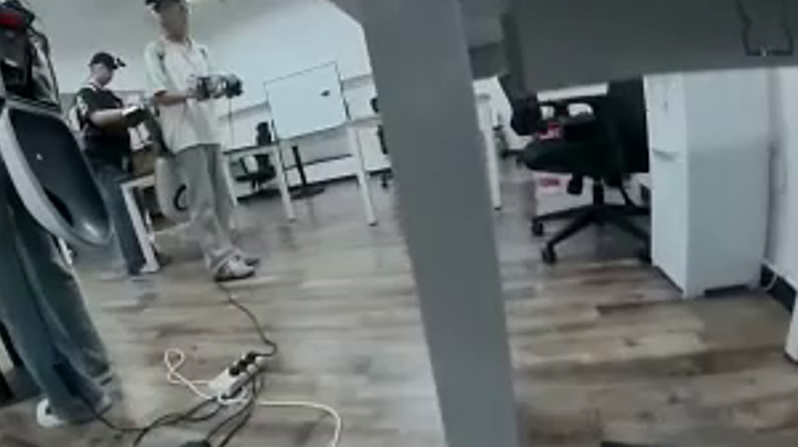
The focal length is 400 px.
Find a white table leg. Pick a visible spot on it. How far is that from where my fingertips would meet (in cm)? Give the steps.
Where the fingertips would meet: pixel (373, 439), depth ≈ 10.7 cm
White table leg: pixel (440, 240), depth ≈ 21.6 cm
Ahead = object depth − fingertip depth = 21.6 − 10.7 = 10.9 cm
Right of the fingertips ≈ 2.9 cm
Down from the fingertips ≈ -5.9 cm
Straight-line distance = √(ahead² + right² + down²) = √(10.9² + 2.9² + (-5.9)²) = 12.7 cm
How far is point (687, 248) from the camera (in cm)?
102.0
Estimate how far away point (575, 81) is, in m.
0.346
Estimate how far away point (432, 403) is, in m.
0.907
